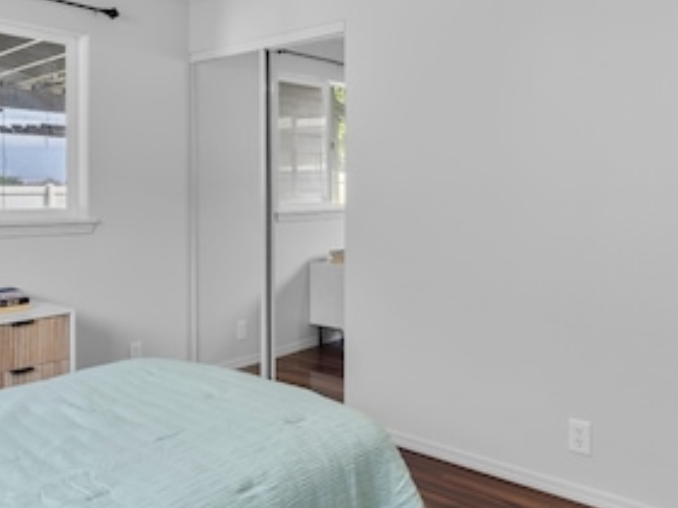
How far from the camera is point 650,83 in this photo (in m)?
2.65

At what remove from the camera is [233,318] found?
461 cm

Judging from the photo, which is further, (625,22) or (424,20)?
(424,20)

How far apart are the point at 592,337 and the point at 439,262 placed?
705 millimetres

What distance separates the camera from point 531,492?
2992 mm

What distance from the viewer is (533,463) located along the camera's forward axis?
3.02 m

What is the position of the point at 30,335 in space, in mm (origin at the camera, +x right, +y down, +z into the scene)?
(-1425, 371, 2984)

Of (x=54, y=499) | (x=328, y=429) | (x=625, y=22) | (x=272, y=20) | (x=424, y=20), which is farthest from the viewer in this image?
(x=272, y=20)

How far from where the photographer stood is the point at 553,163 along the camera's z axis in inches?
114

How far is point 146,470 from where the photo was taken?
1.43m

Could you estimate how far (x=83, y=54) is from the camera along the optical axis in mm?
3617

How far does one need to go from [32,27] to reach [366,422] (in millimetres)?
2790

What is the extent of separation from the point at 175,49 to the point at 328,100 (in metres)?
1.40

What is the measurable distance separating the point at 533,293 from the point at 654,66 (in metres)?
0.97

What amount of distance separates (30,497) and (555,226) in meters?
2.25

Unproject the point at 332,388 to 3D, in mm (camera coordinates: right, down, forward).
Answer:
(-65, 824, 4290)

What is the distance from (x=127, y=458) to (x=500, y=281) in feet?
6.45

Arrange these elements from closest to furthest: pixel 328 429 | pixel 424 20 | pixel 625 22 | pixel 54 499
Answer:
pixel 54 499
pixel 328 429
pixel 625 22
pixel 424 20

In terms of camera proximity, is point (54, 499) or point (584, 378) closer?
point (54, 499)

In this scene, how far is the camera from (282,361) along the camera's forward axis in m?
4.81

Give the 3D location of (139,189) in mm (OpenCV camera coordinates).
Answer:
(-1207, -386, 3940)

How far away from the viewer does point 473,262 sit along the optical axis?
311cm

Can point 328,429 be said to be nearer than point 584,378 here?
Yes
